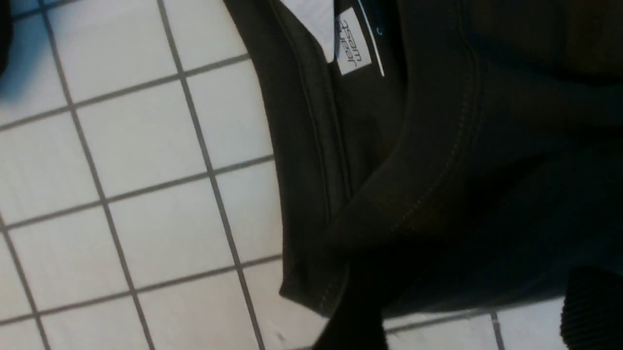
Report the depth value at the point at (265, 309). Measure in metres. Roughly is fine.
0.19m.
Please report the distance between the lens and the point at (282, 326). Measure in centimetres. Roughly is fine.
19cm.
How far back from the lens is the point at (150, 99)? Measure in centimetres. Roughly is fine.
18cm.
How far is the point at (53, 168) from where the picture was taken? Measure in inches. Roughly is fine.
7in.
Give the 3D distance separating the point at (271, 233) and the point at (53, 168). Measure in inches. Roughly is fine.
4in.
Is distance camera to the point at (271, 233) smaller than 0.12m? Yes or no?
No.
